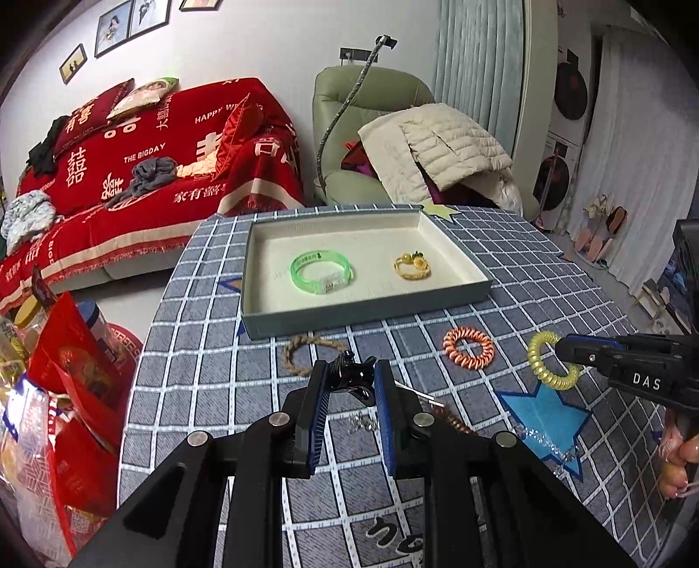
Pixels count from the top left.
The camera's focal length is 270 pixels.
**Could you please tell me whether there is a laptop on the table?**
No, there is no laptop on the table.

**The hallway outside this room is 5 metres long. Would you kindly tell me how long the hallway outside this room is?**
5 metres

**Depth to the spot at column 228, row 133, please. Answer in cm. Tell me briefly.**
Depth: 88.5 cm.

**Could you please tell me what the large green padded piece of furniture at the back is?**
An armchair

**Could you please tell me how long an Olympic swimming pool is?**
50 metres

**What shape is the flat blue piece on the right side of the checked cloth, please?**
A star

